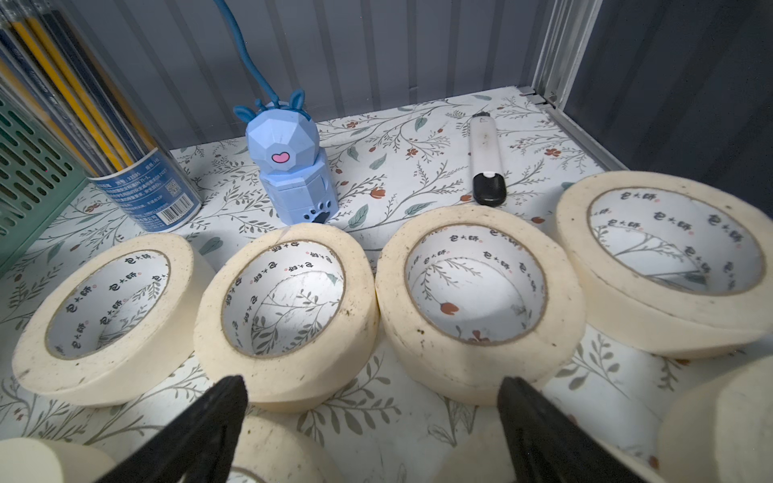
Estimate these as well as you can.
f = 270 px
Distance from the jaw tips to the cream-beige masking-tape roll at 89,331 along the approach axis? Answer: 95 mm
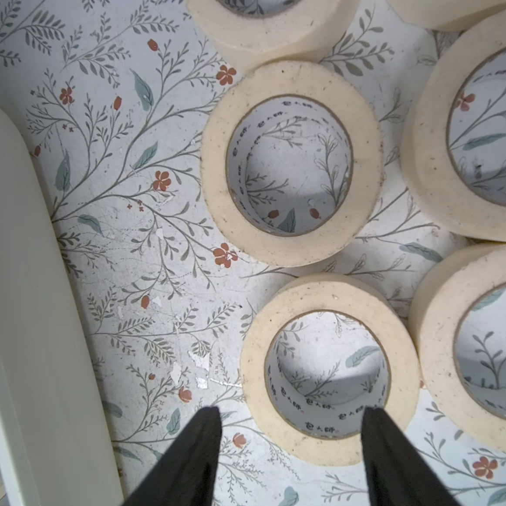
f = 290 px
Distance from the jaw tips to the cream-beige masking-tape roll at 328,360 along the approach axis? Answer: 108 mm
